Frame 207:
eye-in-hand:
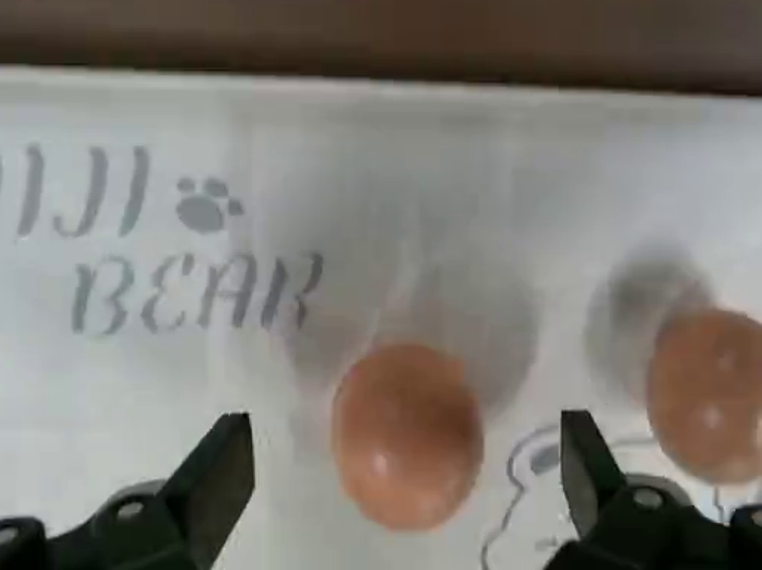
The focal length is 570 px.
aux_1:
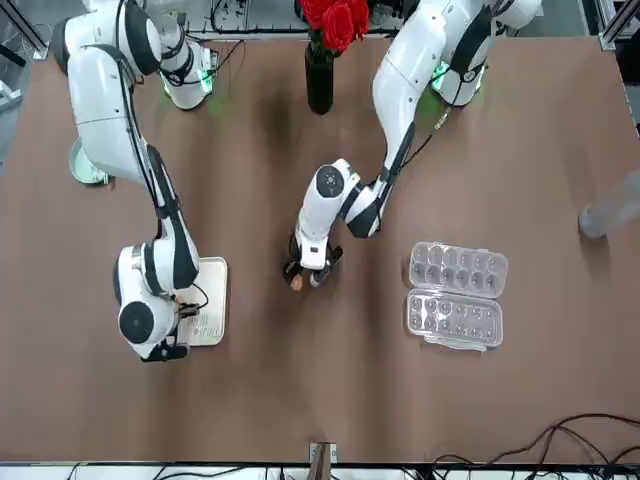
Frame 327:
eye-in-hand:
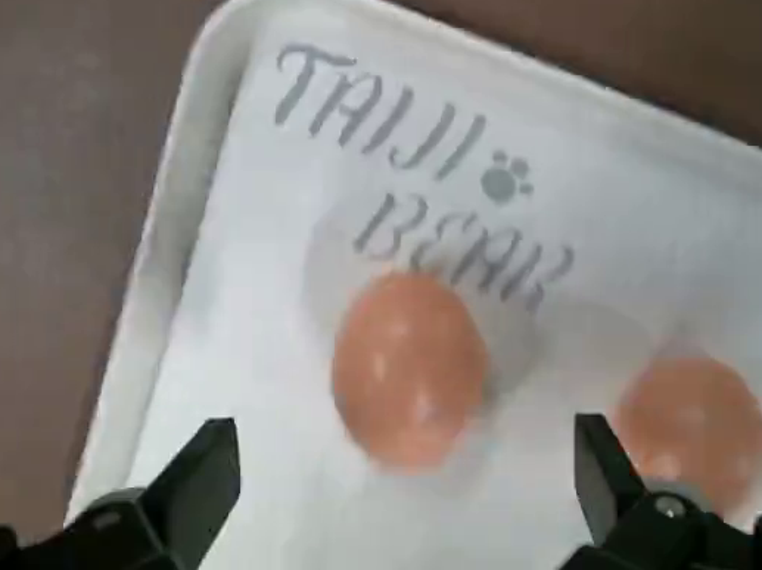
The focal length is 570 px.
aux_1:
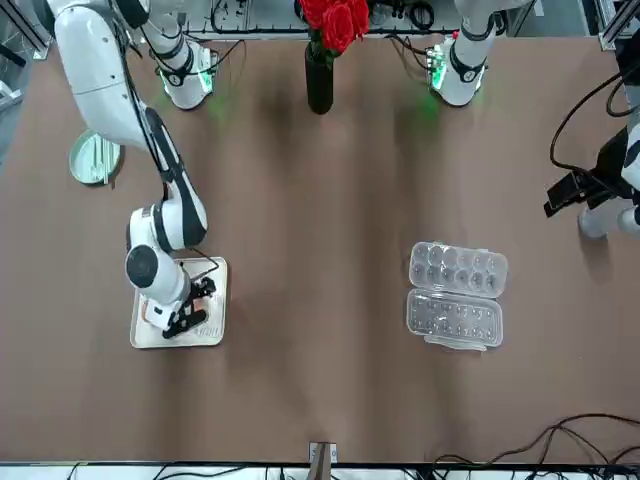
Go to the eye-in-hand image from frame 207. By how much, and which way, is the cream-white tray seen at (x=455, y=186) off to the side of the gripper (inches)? right by 0.5
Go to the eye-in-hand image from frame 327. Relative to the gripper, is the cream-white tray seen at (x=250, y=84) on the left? yes
